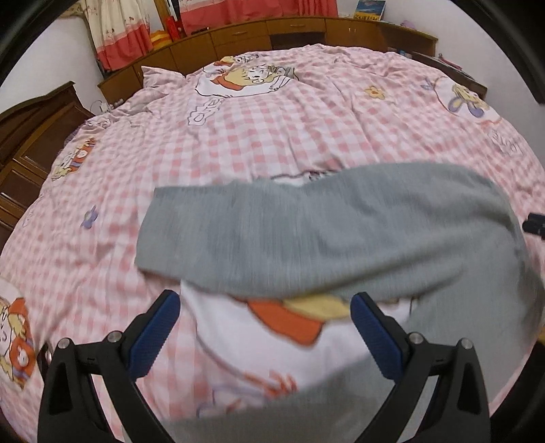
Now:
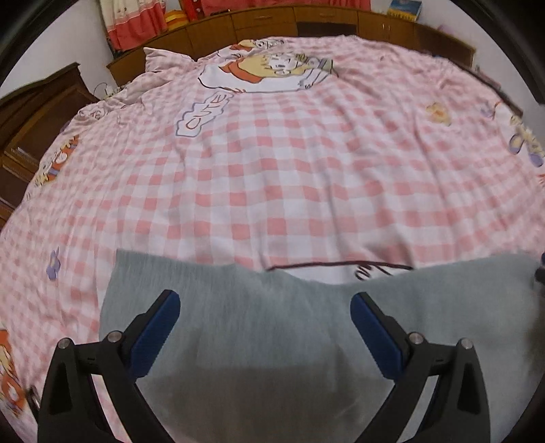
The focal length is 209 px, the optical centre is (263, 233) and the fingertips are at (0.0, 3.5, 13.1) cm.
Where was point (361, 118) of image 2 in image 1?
[310, 102]
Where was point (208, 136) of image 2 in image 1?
[211, 123]
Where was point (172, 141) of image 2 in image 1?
[185, 129]
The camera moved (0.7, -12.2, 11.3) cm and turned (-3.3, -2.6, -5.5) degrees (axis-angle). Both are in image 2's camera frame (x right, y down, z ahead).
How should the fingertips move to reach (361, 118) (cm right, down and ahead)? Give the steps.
In image 1: (310, 102)
Lens distortion: too large to triangulate
Depth by eye ≈ 22.5 cm
Right of the camera ≈ 13.0 cm
Down from the camera ≈ -15.2 cm
Offset = (right, down, depth) − fingertips = (13.0, -15.2, 22.5) − (0.0, 3.5, 13.1) = (13.0, -18.7, 9.4) cm
Is that point where the fingertips would close? no
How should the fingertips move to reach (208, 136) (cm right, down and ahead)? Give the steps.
In image 1: (211, 123)
Lens distortion: too large to triangulate
Depth by eye ≈ 24.8 cm
Right of the camera ≈ -7.3 cm
Down from the camera ≈ -12.7 cm
Offset = (right, down, depth) − fingertips = (-7.3, -12.7, 24.8) − (0.0, 3.5, 13.1) = (-7.3, -16.2, 11.7) cm
Is that point where the fingertips would close? no
